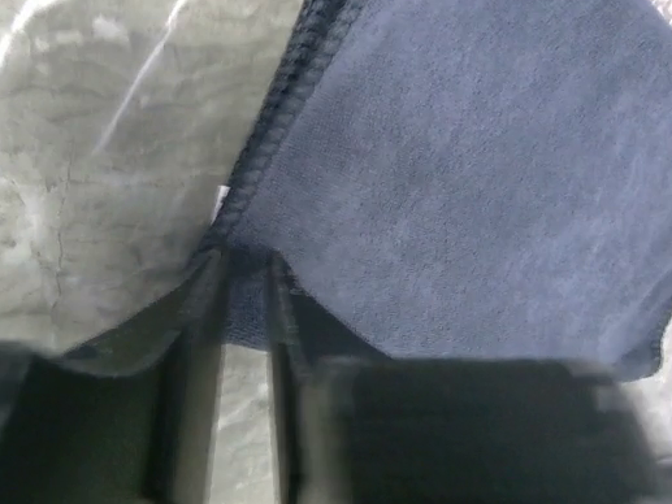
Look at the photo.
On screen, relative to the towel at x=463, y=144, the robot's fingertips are lower.
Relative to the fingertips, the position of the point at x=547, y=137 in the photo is higher.
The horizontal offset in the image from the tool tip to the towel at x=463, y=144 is 8 cm to the right.
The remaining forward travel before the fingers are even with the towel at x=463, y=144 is 5 cm.
